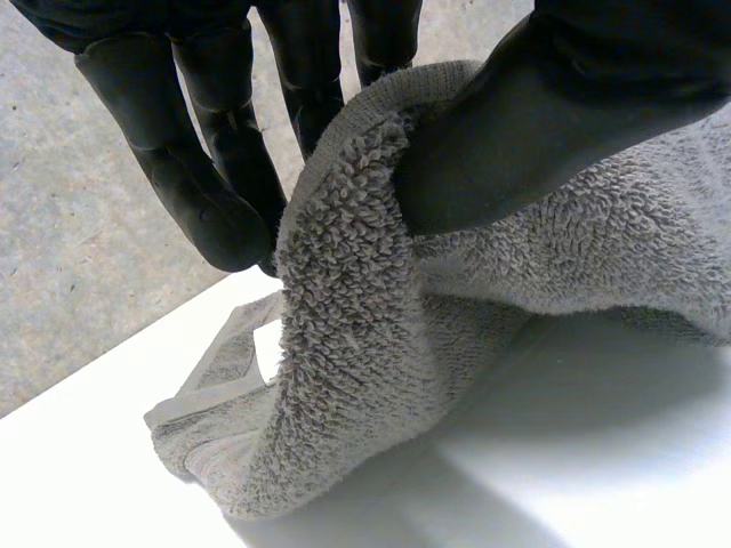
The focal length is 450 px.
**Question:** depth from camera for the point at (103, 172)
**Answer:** 59.8 cm

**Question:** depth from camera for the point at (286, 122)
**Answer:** 71.5 cm

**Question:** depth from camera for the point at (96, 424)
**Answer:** 45.1 cm

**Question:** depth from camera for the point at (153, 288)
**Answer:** 64.9 cm

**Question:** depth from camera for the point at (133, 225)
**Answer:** 62.5 cm

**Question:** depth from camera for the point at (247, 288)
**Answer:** 62.3 cm

